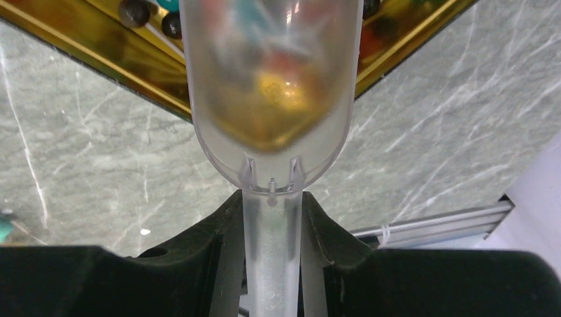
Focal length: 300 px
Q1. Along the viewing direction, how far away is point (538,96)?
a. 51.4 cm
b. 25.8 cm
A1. b

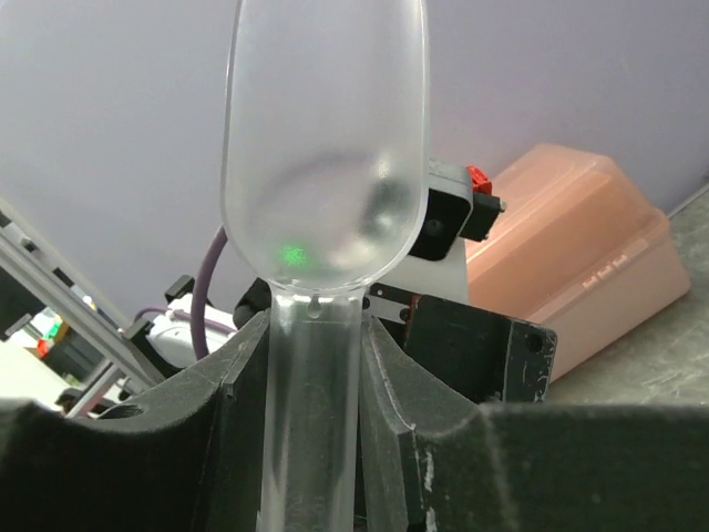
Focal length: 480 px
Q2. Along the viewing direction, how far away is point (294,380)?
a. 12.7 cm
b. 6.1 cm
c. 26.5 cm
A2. a

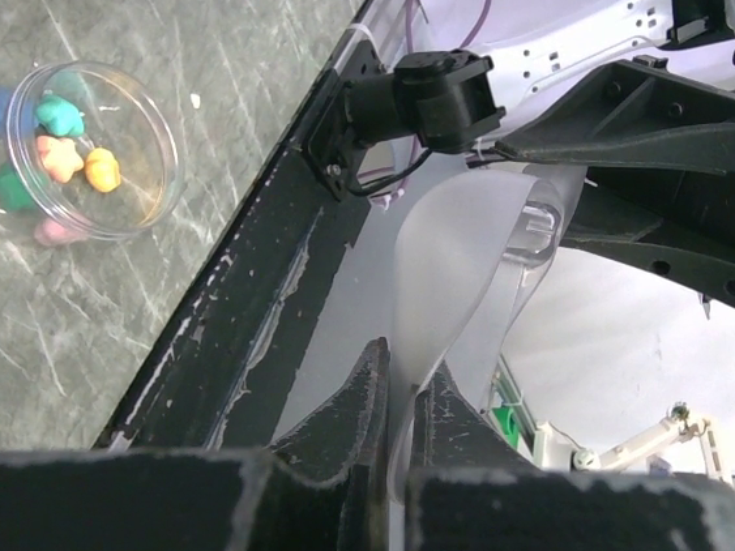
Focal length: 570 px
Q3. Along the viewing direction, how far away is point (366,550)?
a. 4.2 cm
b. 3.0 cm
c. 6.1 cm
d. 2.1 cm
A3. c

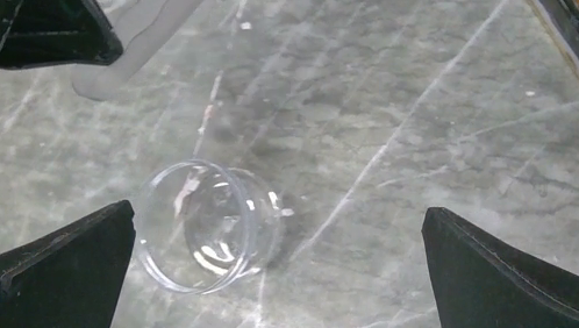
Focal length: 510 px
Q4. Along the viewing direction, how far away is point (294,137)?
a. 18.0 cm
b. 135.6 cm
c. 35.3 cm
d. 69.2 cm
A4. c

